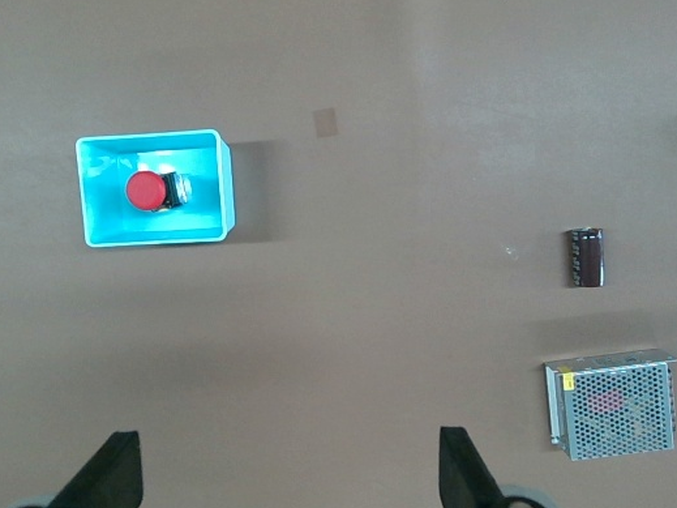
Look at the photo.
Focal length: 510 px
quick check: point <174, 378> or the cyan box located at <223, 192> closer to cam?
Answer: the cyan box located at <223, 192>
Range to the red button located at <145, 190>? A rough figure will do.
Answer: 48 centimeters
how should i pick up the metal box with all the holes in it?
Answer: grip it firmly by its outer sides and don't poke anything through the holes.
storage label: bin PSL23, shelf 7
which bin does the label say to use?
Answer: the label says bin PSL23.
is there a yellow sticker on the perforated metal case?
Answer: yes, near a corner.
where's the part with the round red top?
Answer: it's inside the bright blue tray.
